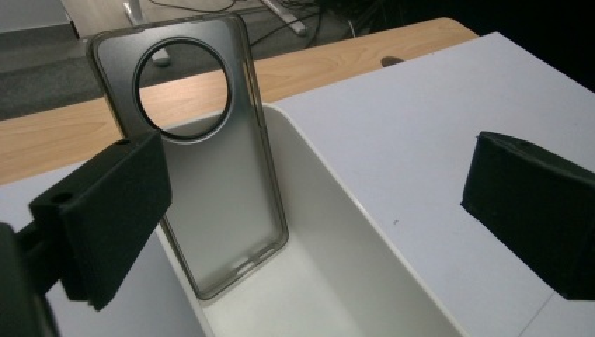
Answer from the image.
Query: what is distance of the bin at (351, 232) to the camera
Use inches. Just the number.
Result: 6.9
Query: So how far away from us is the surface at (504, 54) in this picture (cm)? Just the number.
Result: 51.2
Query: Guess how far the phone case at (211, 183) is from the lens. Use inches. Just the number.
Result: 7.4
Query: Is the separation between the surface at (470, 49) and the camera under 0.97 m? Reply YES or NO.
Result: YES
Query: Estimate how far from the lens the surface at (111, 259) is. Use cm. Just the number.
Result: 6.5
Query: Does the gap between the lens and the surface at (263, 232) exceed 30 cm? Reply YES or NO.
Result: NO
